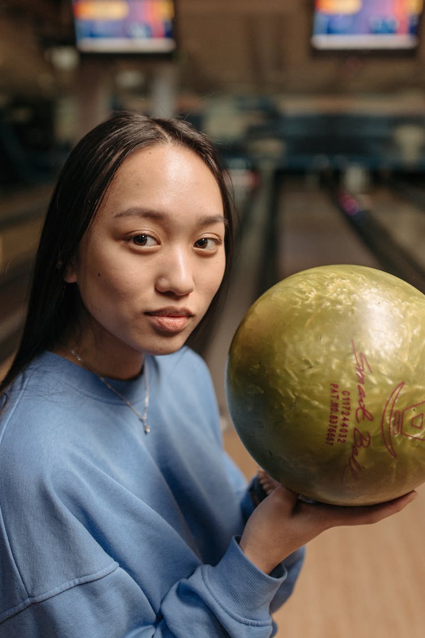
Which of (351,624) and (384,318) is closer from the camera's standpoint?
(384,318)

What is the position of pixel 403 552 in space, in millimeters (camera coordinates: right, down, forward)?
(532, 649, 1690)

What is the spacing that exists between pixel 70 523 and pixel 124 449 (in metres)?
0.13

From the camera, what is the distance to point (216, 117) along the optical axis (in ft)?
37.9

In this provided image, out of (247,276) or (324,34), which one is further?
(247,276)

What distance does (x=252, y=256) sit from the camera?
19.4ft

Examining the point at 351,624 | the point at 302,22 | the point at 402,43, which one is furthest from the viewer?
the point at 302,22

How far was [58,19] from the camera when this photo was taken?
4004 millimetres

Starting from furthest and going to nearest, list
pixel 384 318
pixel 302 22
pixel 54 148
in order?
1. pixel 54 148
2. pixel 302 22
3. pixel 384 318

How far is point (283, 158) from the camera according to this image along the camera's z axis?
39.1 ft

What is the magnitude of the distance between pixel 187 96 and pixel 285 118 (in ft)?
6.43

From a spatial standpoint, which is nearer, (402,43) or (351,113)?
(402,43)

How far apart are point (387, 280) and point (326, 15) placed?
3472 mm

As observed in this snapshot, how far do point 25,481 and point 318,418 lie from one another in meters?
0.33

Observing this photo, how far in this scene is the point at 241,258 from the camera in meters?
5.78

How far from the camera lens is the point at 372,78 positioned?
927 cm

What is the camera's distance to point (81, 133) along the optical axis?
3.43 metres

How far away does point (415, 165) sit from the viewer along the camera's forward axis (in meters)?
11.2

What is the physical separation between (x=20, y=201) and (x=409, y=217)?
5.12 meters

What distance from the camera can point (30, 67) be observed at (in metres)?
8.60

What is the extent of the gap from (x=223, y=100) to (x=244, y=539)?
11.6 meters

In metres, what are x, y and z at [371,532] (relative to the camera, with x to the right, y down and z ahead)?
(0.47, 0.63, 1.80)

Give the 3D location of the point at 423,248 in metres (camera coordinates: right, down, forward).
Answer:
(1.97, -0.65, 5.67)
